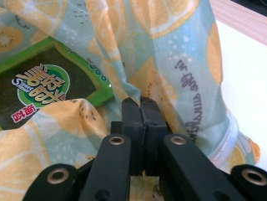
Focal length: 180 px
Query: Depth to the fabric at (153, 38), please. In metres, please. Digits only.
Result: 0.077
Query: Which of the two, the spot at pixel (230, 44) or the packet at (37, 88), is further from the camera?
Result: spot at pixel (230, 44)
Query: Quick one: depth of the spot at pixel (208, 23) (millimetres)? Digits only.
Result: 77
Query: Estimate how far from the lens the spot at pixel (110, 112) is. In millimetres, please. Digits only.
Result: 169
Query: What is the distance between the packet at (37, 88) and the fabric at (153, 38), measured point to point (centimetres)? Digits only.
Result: 13.9
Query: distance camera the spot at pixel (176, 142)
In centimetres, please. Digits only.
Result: 7.4
